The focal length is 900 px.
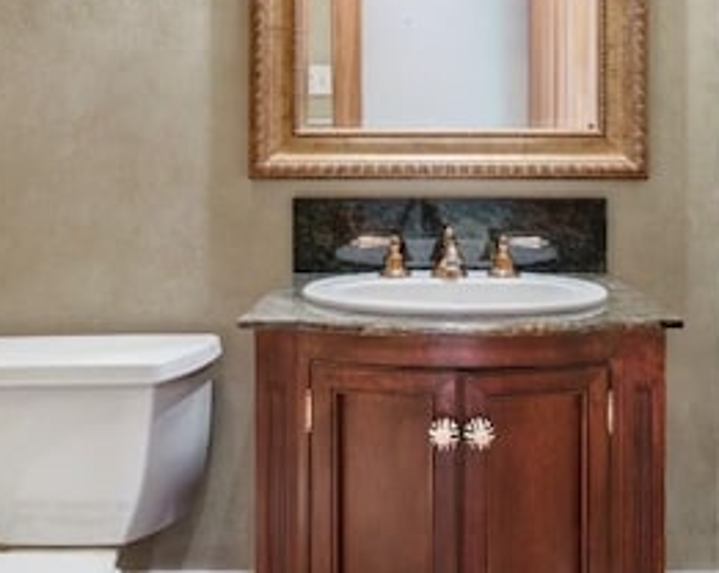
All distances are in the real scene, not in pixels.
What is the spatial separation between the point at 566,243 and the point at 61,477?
41.2 inches

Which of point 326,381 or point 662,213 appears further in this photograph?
point 662,213

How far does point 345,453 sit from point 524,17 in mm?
952

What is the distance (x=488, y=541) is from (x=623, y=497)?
21 centimetres

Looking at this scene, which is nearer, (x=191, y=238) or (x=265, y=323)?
(x=265, y=323)

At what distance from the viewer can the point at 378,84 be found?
1813 mm

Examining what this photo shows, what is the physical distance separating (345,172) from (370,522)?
747mm

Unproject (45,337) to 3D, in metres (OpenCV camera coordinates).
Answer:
(-0.63, 0.09, 1.90)

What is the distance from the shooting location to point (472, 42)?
1.78m

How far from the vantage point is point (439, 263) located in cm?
180

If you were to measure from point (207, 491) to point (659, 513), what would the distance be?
38.5 inches

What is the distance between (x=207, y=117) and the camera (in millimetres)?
1859

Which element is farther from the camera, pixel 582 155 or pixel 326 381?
pixel 582 155

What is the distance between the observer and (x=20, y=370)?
167 centimetres

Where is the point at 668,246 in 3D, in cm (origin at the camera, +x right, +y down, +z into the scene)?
(64, -9, 182)

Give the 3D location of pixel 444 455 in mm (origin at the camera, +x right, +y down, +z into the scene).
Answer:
(126, 236, 1312)

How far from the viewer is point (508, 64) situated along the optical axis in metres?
1.78

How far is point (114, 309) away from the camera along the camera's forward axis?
1.92m

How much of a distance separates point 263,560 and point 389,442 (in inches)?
10.5

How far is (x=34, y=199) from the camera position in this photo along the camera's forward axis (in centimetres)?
191

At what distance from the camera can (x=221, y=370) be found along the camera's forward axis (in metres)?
1.91
